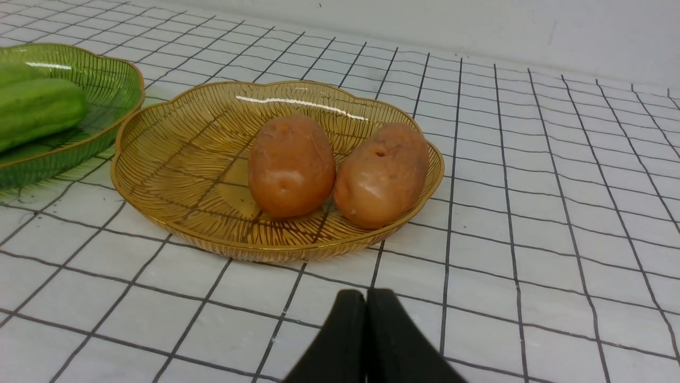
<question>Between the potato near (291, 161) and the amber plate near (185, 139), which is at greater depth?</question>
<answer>the amber plate</answer>
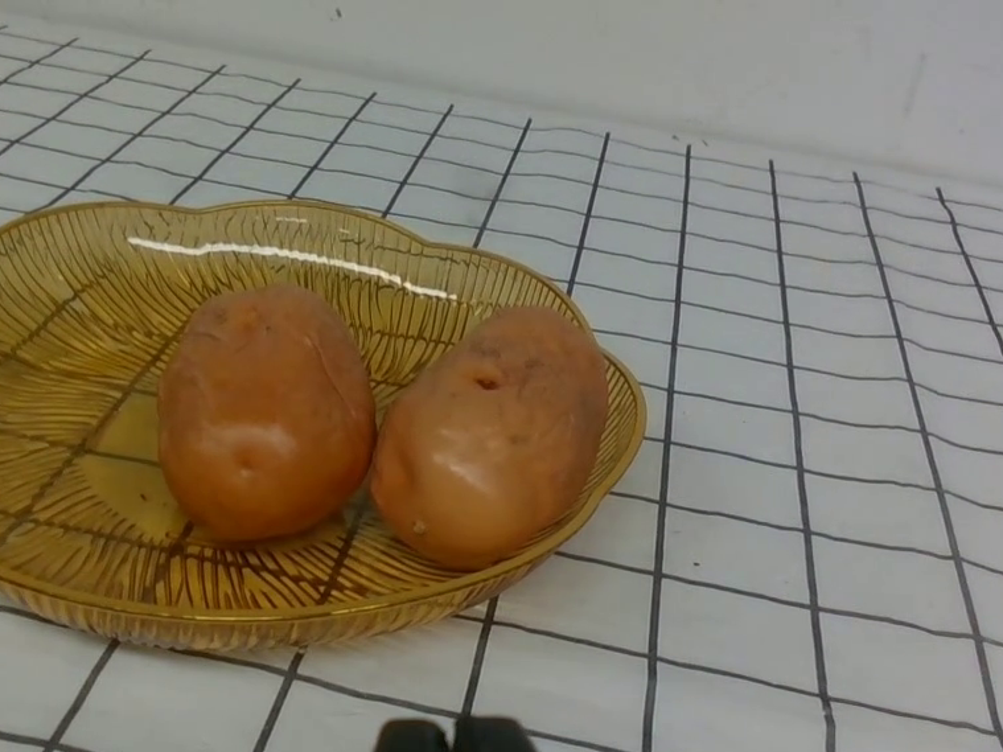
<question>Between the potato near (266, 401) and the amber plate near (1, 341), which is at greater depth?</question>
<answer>the amber plate</answer>
